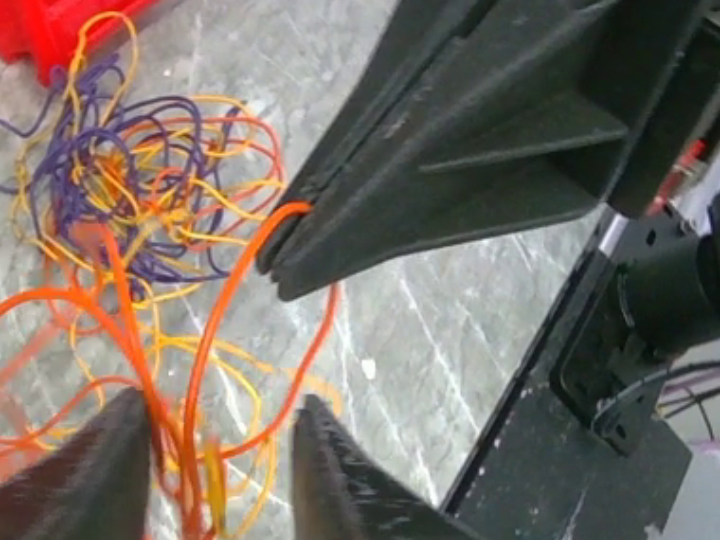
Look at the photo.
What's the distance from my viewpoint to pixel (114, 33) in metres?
0.399 m
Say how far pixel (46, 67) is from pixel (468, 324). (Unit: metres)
0.263 m
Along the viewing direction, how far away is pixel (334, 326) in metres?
0.417 m
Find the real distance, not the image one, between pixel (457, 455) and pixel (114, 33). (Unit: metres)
0.277 m
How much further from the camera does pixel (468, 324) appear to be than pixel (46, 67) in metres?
0.134 m
